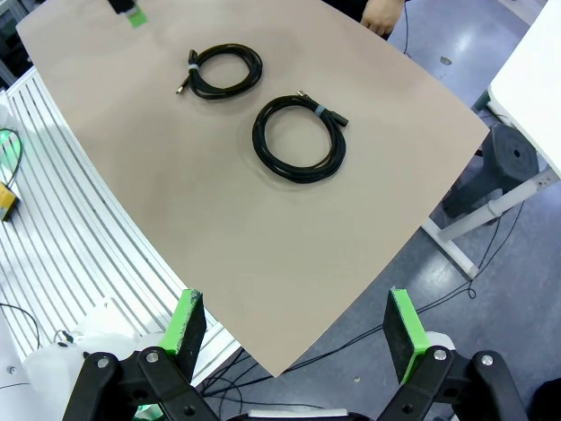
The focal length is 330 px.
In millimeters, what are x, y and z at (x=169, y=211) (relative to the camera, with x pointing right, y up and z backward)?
(-168, -1, -470)

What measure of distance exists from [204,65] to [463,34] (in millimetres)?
2253

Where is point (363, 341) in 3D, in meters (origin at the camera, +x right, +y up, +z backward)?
(0.347, -0.551, -1.258)

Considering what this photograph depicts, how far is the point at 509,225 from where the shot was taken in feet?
4.605

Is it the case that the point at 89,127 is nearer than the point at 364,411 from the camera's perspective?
Yes

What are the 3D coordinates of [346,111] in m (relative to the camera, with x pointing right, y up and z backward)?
(0.112, 0.170, -0.533)

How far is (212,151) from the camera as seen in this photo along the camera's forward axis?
50.3 cm

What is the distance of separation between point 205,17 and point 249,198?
0.441 m

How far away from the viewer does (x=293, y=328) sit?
422 mm

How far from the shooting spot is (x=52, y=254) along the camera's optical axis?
587 millimetres

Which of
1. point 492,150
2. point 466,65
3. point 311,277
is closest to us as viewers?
point 311,277

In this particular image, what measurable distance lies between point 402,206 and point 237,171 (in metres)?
0.262

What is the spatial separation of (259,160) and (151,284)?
1.040 ft

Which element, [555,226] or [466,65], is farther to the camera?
[466,65]

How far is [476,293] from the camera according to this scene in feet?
4.256

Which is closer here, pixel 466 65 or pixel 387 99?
pixel 387 99

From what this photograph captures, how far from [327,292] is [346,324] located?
938 millimetres

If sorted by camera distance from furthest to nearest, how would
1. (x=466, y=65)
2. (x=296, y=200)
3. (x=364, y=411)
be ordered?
(x=466, y=65) > (x=364, y=411) > (x=296, y=200)

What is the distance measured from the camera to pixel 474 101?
166.4cm

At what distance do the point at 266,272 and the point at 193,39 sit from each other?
48.6 centimetres

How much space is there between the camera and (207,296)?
1.420ft

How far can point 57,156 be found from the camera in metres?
0.661

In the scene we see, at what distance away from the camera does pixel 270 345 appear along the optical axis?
41.4 cm
